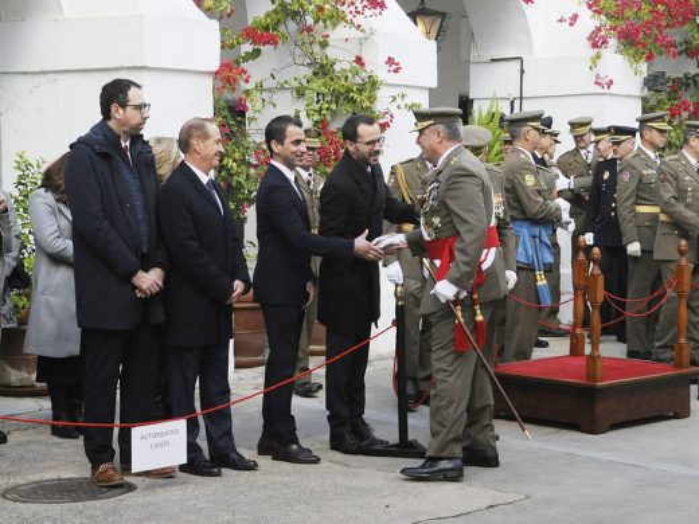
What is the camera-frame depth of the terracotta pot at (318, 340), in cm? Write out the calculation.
Opposite edges: (318, 320), (316, 356)
True span across the line of sight ≈ 28.0 cm
Span in pixels = sqrt((318 - 316)^2 + (356 - 320)^2) = 36 px
Focal length ≈ 1930 px
Distance = focal length * true span / span in pixels = 1930 * 28.0 / 36 = 1501.1 cm
